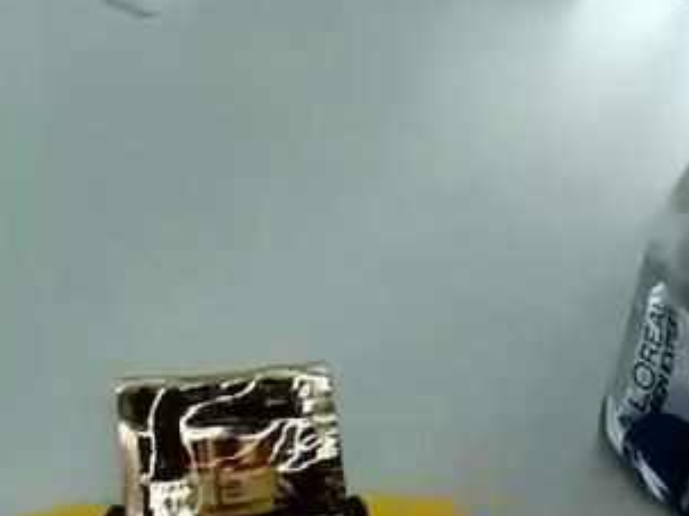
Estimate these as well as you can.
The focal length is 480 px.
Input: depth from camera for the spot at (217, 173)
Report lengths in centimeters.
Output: Around 18.4 cm.
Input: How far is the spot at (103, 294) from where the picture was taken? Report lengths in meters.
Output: Around 0.144 m.
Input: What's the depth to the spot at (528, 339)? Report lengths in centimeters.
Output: Around 17.1 cm.
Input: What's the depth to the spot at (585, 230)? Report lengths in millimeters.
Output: Around 214 mm.
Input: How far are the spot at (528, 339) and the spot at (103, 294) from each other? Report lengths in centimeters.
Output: Around 15.4 cm.
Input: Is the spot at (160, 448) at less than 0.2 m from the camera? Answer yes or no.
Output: Yes.
